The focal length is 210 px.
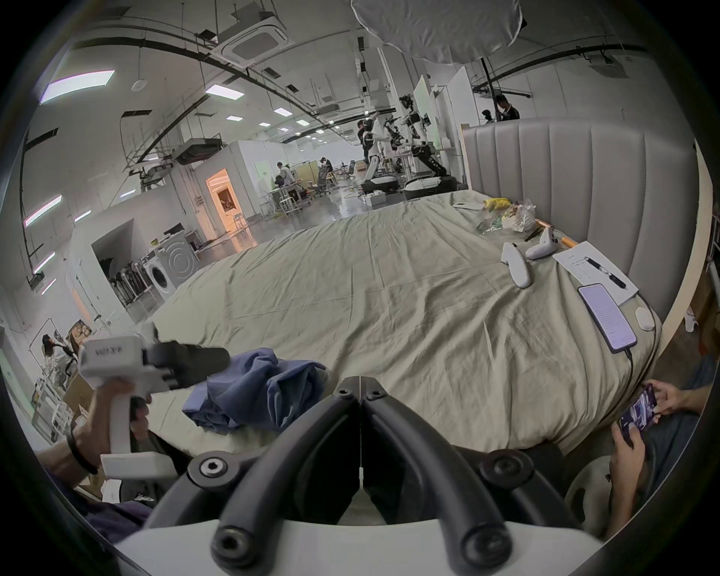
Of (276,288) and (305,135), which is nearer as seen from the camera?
(276,288)

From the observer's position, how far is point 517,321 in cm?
29.0

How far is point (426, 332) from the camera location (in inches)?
13.31

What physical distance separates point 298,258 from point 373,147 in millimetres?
3761

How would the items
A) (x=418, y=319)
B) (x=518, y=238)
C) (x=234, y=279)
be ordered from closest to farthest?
(x=418, y=319) < (x=518, y=238) < (x=234, y=279)

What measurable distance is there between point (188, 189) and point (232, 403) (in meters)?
8.727

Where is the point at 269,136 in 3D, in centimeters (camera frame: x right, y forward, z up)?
(-327.0, 597.2, 547.5)

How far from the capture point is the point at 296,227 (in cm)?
384.3

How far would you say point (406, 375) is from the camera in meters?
0.282

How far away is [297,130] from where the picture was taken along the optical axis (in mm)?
6037

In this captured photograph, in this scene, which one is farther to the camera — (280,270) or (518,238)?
(280,270)

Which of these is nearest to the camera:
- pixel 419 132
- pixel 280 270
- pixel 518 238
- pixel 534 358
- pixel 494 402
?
pixel 494 402

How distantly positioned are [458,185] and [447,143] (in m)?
0.757

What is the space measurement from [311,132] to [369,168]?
4.324 metres

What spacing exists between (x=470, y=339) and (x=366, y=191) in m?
4.025

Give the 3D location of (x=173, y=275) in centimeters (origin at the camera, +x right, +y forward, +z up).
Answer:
(-238.6, 203.4, 16.8)

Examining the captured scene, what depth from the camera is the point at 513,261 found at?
38.1cm

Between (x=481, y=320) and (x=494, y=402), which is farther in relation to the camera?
(x=481, y=320)

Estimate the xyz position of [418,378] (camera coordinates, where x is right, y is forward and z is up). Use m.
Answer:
(0.081, 0.272, -0.126)

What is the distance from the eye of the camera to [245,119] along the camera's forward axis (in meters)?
5.297

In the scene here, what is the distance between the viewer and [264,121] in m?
5.574

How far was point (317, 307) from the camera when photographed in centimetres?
47.9

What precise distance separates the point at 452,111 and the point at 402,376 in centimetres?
379.0
